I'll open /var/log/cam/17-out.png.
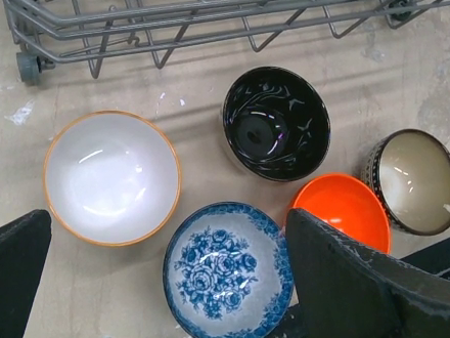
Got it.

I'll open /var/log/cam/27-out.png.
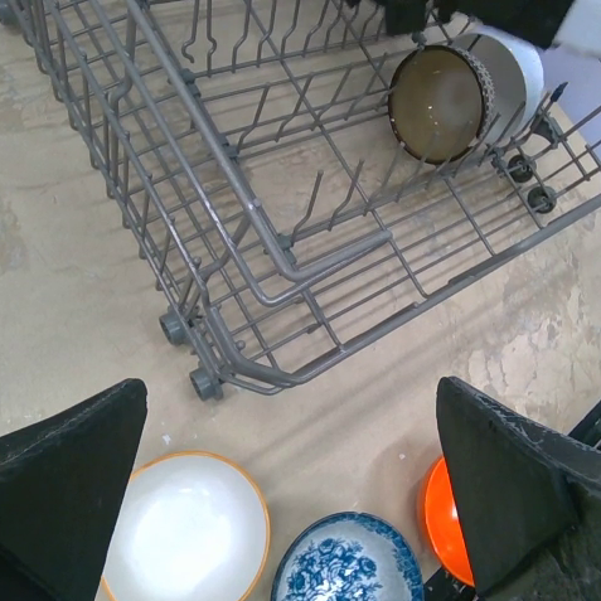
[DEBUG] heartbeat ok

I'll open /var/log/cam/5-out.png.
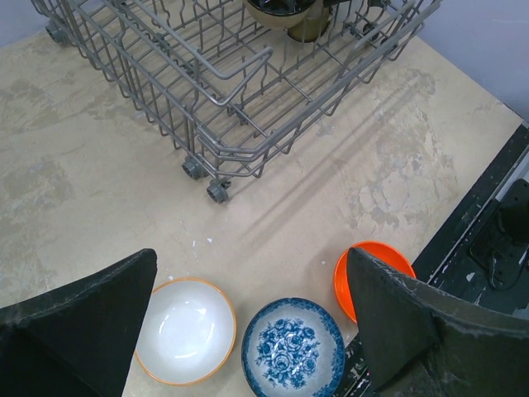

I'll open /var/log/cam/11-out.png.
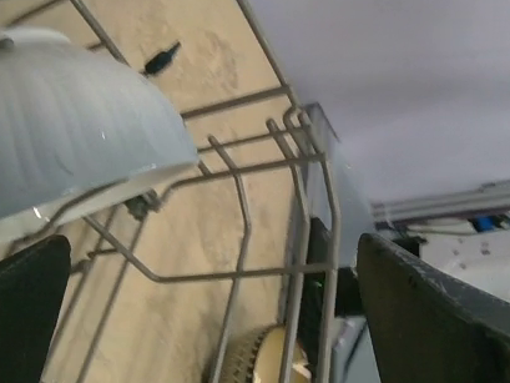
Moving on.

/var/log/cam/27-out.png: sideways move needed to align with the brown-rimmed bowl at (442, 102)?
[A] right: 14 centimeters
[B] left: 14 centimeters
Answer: [A]
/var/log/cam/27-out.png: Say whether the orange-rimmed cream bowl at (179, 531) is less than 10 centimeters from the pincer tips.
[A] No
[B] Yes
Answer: [A]
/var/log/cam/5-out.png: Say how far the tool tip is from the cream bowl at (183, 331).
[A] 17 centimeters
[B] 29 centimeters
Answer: [B]
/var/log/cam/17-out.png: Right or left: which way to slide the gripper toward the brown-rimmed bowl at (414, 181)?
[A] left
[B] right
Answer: [B]
